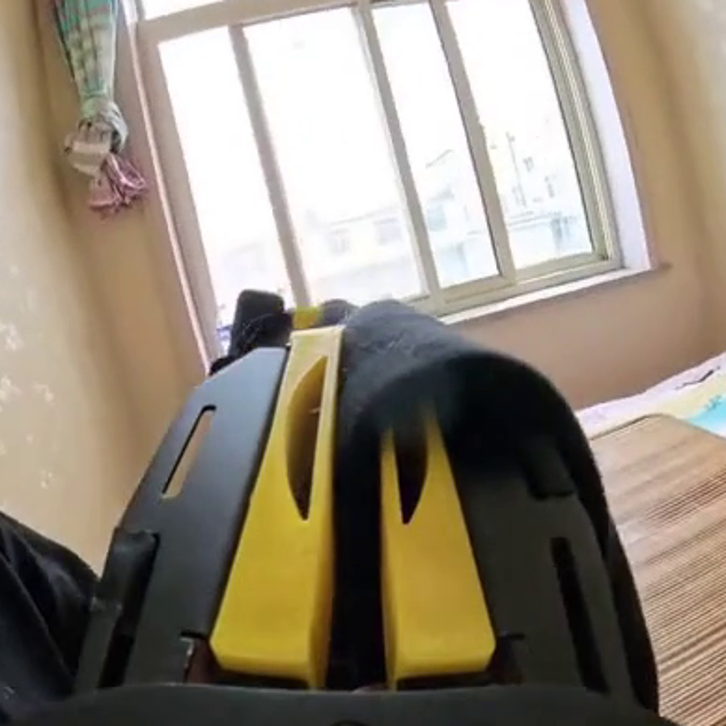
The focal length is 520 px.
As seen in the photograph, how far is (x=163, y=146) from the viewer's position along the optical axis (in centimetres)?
179.6

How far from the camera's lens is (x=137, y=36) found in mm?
1732

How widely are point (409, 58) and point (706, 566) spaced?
6.602 feet

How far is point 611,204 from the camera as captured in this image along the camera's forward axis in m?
2.07

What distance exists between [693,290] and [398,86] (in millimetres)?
1479

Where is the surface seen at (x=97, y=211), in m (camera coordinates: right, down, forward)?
(-0.891, -0.506, 1.589)

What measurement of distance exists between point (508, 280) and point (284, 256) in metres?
0.90

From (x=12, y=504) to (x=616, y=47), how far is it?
100.76 inches

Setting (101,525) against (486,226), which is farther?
(486,226)

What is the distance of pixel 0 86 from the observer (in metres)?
1.19

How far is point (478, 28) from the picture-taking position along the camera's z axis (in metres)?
1.95

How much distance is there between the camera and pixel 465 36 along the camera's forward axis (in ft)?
6.38

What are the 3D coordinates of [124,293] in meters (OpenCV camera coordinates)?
(-0.856, -0.246, 1.756)

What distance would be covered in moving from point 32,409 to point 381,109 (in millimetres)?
1638

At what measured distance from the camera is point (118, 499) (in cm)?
159.2

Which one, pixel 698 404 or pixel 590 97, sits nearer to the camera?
pixel 698 404

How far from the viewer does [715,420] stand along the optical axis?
118.1 cm

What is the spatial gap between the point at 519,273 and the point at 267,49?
1.37m

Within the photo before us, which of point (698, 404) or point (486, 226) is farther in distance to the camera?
point (486, 226)

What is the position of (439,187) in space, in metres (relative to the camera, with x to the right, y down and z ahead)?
(0.308, -0.701, 2.021)

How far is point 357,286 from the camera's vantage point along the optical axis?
2022mm
